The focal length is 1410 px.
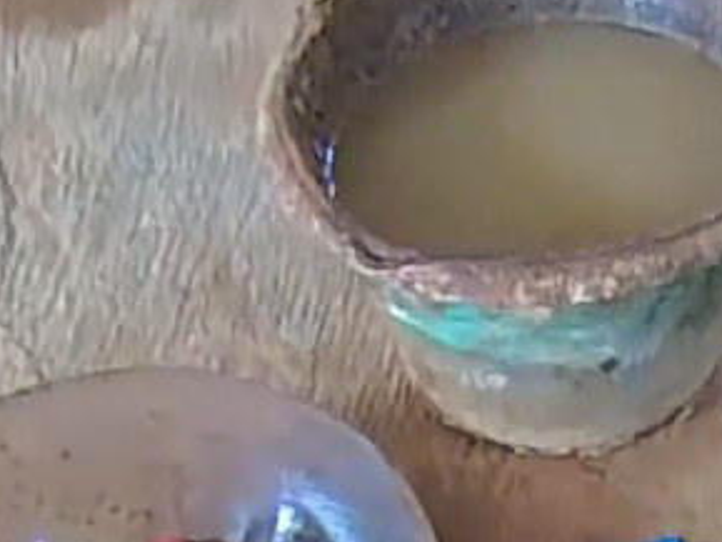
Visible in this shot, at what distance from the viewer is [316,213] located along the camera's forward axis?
1.895 ft

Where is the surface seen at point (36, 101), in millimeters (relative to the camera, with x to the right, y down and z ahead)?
(-204, -108, 961)

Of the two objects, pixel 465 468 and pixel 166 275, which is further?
pixel 166 275

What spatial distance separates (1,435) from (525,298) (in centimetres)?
21.8

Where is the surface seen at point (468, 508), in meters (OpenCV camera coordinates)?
(0.049, 0.108, 0.640)

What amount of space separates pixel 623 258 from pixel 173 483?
0.23 meters

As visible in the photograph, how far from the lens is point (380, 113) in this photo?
2.271 feet

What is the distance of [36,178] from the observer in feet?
2.97

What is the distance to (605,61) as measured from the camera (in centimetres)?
70.5

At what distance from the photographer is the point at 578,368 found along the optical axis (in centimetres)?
60.7

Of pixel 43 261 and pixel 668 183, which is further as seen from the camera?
pixel 43 261

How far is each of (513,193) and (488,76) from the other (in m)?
0.06

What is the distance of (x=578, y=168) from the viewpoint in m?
0.71

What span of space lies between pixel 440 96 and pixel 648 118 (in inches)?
4.02

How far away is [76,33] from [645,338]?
1.876ft

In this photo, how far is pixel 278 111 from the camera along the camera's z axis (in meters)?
0.62

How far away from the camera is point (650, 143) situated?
69.3 centimetres

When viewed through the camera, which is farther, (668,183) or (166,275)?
(166,275)

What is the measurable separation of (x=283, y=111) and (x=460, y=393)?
5.97 inches

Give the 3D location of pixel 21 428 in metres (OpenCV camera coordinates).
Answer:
(-0.133, 0.064, 0.591)

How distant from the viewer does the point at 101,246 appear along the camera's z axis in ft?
2.78
